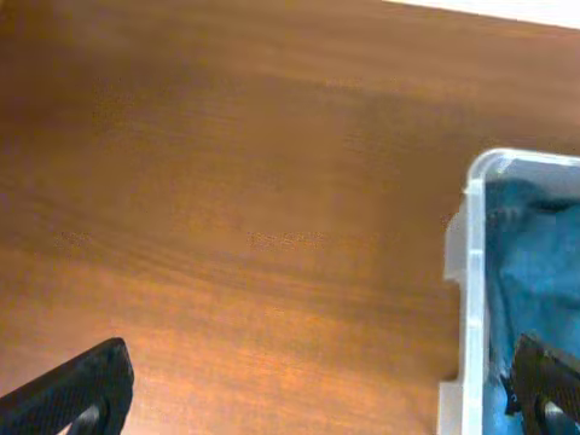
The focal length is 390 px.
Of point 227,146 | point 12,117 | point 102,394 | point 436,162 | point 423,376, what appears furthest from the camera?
point 12,117

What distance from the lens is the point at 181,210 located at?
0.455 metres

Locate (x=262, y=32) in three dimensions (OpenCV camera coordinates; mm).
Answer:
(-34, -243, 517)

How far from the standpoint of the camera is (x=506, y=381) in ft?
0.853

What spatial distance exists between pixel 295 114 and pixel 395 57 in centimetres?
14.9

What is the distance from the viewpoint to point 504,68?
1.536 feet

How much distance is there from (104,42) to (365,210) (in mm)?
409

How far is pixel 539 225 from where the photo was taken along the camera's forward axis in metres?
0.281

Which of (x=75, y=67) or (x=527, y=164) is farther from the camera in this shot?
(x=75, y=67)

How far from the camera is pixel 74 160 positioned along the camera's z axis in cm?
48.8

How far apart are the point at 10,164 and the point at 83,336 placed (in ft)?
0.760

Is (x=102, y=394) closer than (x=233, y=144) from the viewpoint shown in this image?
Yes

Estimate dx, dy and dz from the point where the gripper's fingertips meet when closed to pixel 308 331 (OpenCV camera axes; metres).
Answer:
(0.012, 0.083, 0.307)

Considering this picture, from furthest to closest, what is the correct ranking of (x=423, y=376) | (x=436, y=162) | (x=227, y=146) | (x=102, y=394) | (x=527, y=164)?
(x=227, y=146) > (x=436, y=162) > (x=423, y=376) > (x=527, y=164) > (x=102, y=394)

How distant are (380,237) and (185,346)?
23.3 cm

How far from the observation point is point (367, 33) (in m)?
0.501

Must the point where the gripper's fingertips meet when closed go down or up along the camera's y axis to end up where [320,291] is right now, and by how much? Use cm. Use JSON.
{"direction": "down", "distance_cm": 4.4}

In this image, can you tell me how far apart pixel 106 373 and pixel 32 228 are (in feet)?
1.487

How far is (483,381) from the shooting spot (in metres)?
0.265

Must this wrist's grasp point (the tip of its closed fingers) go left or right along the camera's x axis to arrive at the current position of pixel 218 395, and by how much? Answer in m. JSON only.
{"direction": "left", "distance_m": 0.078}

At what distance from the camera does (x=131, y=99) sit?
0.506m

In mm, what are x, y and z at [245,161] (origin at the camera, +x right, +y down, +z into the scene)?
(-50, -65, 465)

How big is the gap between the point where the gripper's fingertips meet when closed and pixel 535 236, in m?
0.258

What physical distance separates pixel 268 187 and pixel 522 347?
0.379 metres

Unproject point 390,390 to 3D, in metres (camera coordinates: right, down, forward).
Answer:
(0.100, 0.171, 0.377)

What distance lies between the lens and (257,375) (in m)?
0.395

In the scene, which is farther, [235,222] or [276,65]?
[276,65]
